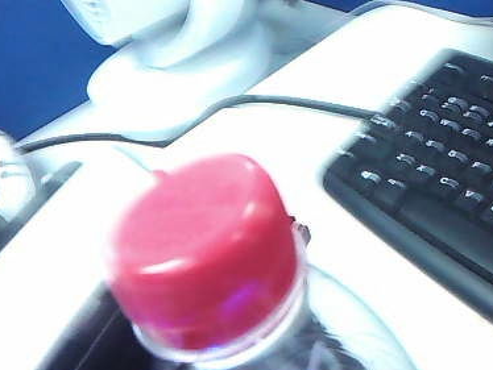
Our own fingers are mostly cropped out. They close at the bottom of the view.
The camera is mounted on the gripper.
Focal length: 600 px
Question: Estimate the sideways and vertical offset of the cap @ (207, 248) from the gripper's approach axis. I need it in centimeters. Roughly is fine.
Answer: left by 1cm, up by 2cm

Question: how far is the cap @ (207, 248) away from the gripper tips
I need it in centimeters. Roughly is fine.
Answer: 2cm

